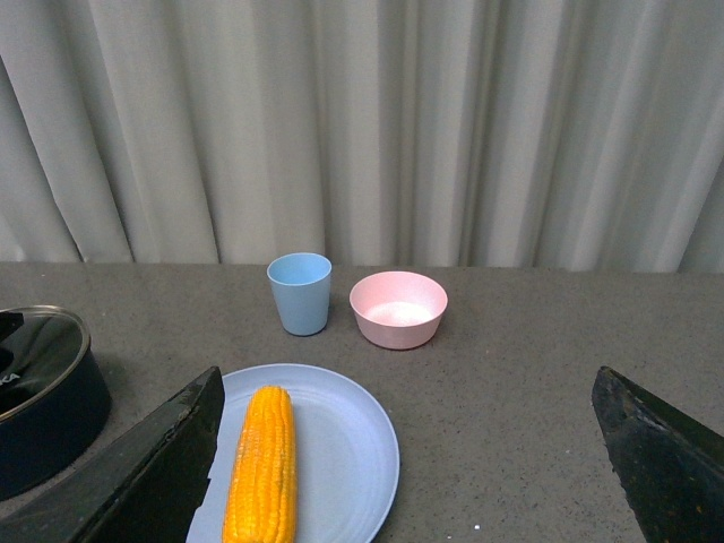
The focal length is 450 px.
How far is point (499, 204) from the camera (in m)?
0.675
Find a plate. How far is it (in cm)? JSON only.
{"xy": [347, 449], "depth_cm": 40.8}
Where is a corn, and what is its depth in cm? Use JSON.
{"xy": [263, 491], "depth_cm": 32.6}
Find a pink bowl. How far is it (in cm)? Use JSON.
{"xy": [398, 306], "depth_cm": 61.2}
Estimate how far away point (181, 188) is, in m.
0.658
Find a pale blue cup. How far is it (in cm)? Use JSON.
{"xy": [292, 274], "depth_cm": 58.2}
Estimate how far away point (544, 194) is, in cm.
67.1
